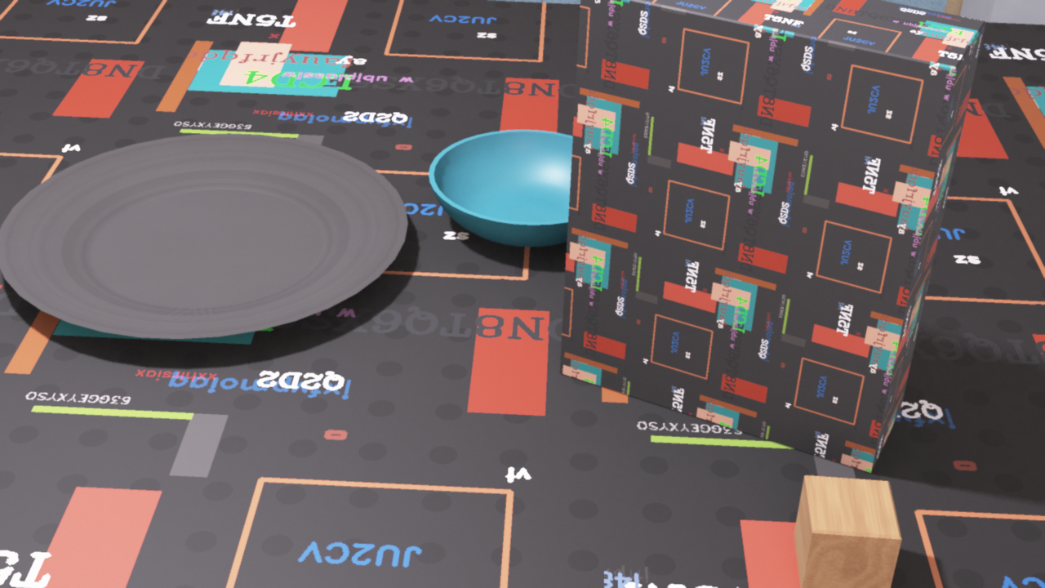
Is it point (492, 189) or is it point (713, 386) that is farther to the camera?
point (492, 189)

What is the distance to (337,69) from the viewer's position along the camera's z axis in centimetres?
103.1

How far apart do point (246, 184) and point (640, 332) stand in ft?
0.987

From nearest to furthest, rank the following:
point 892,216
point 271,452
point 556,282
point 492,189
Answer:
point 892,216 < point 271,452 < point 556,282 < point 492,189

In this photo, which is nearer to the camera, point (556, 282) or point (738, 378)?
point (738, 378)

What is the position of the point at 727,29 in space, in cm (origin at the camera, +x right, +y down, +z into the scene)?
(8.5, -11.0, 59.4)

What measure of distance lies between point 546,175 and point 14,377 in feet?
1.109

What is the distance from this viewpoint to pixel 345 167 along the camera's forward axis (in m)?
0.873

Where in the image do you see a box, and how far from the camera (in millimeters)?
[761,207], 628 millimeters

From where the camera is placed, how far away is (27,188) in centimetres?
87.2

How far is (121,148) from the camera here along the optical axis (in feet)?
2.891

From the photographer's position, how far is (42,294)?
747mm

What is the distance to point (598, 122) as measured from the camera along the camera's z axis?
2.116 feet

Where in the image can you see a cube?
(846, 533)

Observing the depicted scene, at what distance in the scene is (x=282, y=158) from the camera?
885 millimetres

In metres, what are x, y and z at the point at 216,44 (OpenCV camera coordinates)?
(-0.226, -0.185, 1.060)

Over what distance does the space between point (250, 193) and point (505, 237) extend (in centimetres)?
17.1

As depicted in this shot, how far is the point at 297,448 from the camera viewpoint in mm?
673
